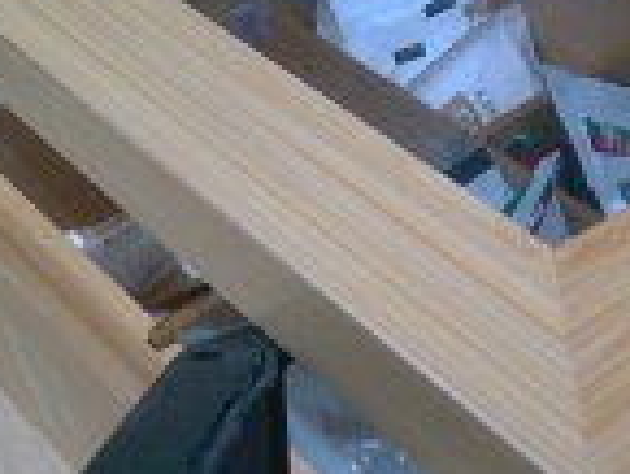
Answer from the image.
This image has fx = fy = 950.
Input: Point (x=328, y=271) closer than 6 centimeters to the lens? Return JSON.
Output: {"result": false}
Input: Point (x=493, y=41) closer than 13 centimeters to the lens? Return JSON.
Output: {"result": false}
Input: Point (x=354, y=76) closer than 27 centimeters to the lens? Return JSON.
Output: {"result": true}
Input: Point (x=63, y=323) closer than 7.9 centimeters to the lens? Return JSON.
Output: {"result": false}
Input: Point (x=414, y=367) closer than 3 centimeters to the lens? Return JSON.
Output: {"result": false}
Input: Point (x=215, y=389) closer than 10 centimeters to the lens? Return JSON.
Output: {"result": true}
